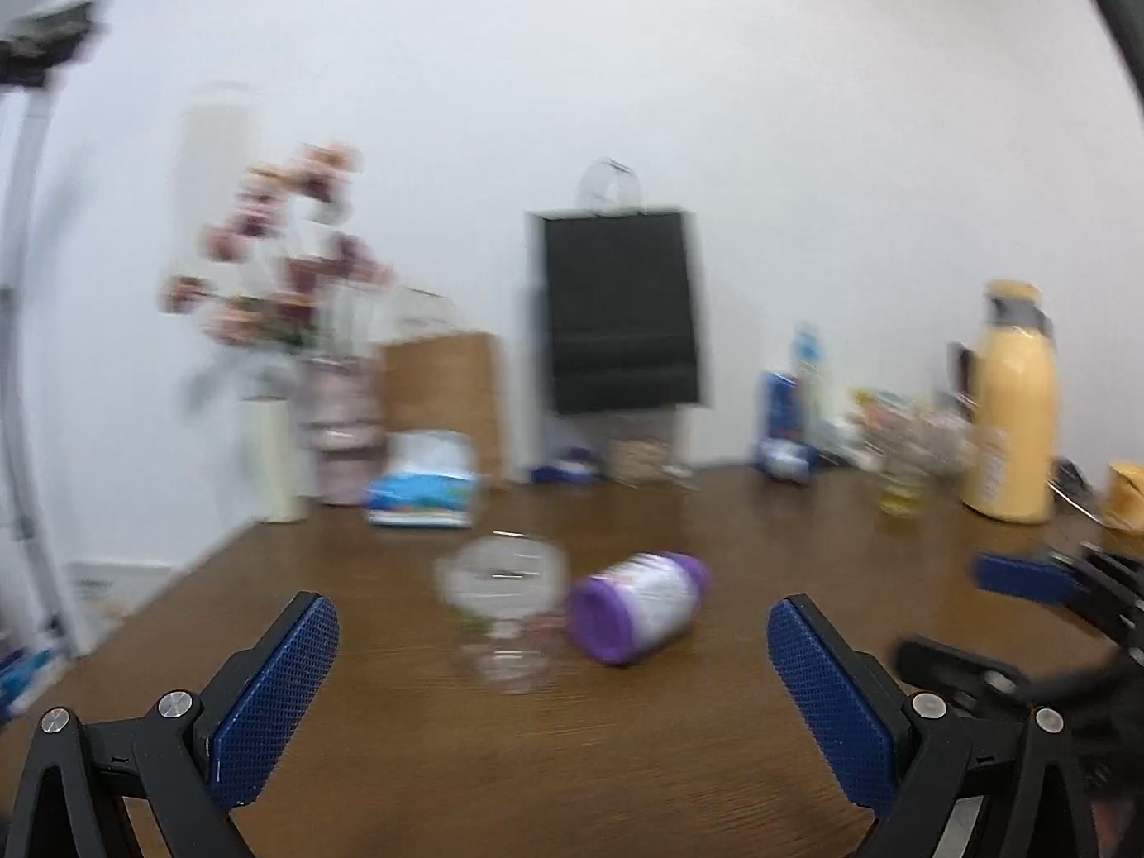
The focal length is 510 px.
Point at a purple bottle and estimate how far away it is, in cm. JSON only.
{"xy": [637, 602], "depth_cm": 31.9}
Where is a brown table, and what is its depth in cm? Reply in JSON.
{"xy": [556, 789], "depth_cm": 22.2}
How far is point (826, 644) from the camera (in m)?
0.086
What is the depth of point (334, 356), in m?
0.746
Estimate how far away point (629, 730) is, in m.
0.267
